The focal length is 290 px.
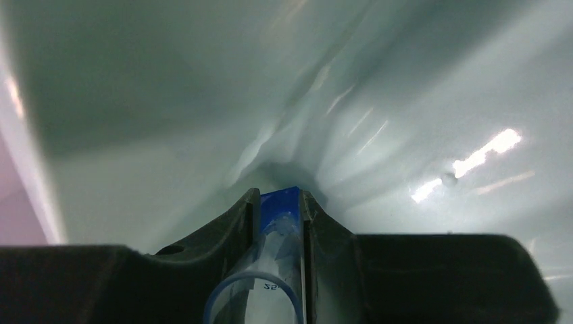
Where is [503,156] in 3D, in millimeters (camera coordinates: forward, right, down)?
(139, 101, -2)

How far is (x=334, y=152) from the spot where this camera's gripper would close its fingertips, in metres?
0.055

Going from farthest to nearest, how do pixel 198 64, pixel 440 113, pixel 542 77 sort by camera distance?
1. pixel 198 64
2. pixel 440 113
3. pixel 542 77

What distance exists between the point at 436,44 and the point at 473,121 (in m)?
0.041

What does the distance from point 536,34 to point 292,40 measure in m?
0.103

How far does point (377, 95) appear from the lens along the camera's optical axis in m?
0.153

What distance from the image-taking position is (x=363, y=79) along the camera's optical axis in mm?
151

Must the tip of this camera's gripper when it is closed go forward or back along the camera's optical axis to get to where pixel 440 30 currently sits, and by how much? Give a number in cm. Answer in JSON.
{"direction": "back", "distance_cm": 2.5}

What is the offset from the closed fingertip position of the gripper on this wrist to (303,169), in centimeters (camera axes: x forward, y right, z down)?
(5.6, 1.4, -1.3)

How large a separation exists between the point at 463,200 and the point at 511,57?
7.8 cm

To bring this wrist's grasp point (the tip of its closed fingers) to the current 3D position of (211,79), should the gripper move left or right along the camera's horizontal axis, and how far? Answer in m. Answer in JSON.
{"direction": "left", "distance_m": 0.049}

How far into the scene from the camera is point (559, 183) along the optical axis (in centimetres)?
13.3

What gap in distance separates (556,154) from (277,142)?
146 mm

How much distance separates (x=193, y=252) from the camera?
72mm

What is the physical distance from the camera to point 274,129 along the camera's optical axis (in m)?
0.194

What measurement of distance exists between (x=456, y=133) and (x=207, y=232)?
0.125 m

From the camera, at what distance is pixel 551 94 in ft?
0.385

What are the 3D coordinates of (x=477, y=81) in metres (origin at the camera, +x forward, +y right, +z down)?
(0.128, 0.082, -0.035)

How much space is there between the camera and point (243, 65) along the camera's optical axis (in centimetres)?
17.7

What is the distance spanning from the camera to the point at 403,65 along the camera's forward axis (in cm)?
13.8

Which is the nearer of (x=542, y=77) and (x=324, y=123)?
(x=542, y=77)

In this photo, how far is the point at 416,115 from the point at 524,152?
50 mm

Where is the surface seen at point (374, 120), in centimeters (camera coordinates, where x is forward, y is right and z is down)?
(16.2, 4.5, -2.2)

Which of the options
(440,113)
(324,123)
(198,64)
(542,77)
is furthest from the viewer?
(198,64)

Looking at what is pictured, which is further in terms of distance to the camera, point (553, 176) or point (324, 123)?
point (324, 123)

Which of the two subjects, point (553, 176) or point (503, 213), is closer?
point (553, 176)

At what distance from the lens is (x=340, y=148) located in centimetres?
18.3
